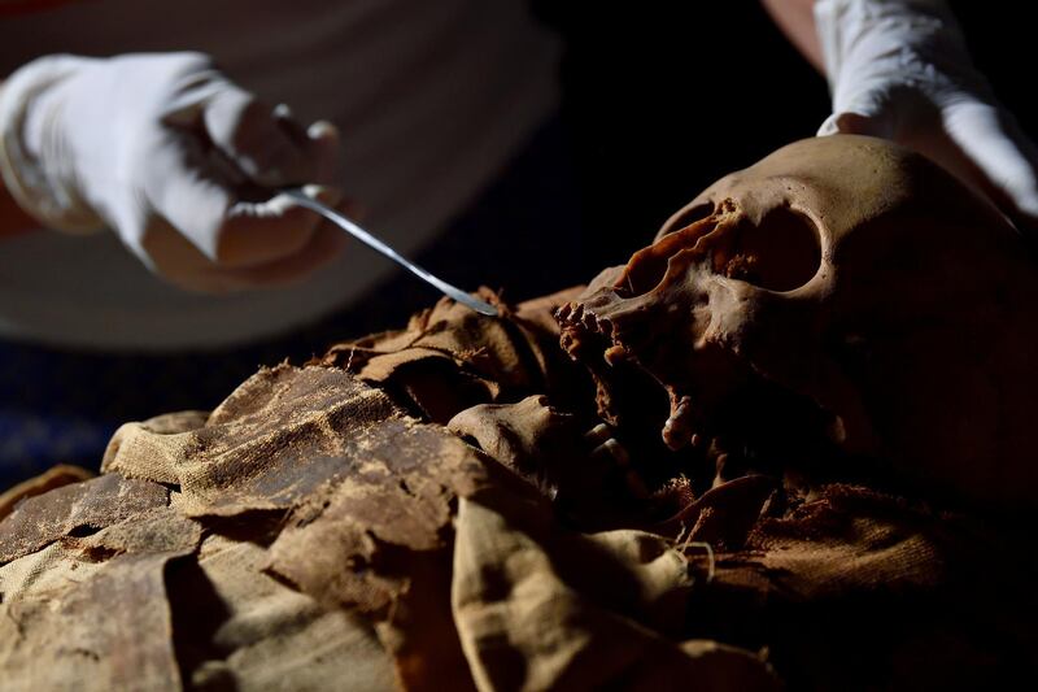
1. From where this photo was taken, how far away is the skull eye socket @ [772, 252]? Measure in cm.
Approximately 48.3 centimetres
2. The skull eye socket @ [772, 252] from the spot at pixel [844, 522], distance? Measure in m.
Approximately 0.088 metres
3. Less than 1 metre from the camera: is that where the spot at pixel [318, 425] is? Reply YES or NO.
YES
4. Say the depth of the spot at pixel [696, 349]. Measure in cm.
Approximately 46.0 centimetres
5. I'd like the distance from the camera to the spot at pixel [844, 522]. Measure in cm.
Approximately 45.9 centimetres
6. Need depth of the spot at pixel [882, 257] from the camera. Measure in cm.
Approximately 45.8 centimetres
